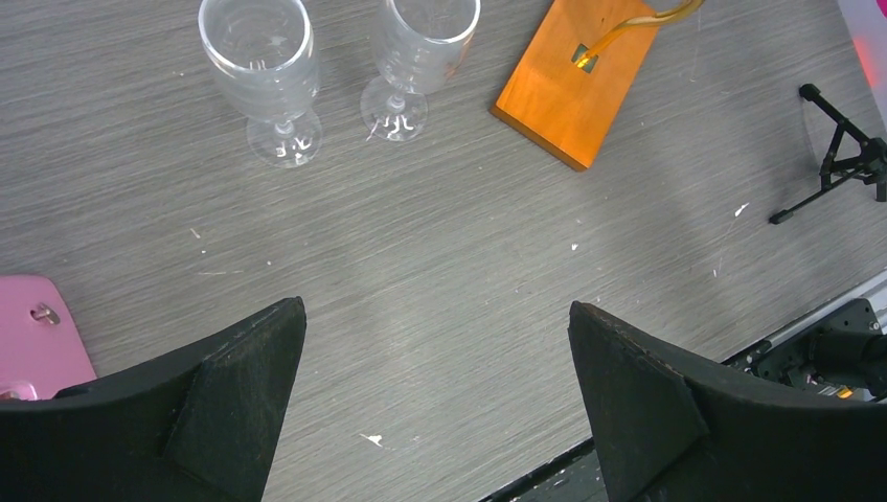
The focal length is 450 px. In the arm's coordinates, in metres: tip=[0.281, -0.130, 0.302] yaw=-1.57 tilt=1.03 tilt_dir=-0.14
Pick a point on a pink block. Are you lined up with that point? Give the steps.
Pink block: at (44, 360)
Going straight down, the gripper lands at: (367, 312)
Gap right in the image ≈ -0.231 m
Gap up in the image ≈ -0.037 m
Image right, in the arm's axes = (cos(yaw), sin(yaw)) = (cos(-1.57), sin(-1.57)) = (0.001, -1.000)
Image up, in the arm's axes = (-sin(yaw), cos(yaw)) = (1.000, 0.001)
Move = gap right * image right + gap up * image up = -0.231 * (0.001, -1.000) + (-0.037) * (1.000, 0.001) = (-0.037, 0.231) m
Target = tip + move = (0.281, -0.130) + (-0.037, 0.231) = (0.244, 0.101) m
Distance to move = sqrt((-0.037)^2 + 0.231^2) = 0.234 m
Lined up (within 0.02 m)? 0.234 >= 0.02, so no
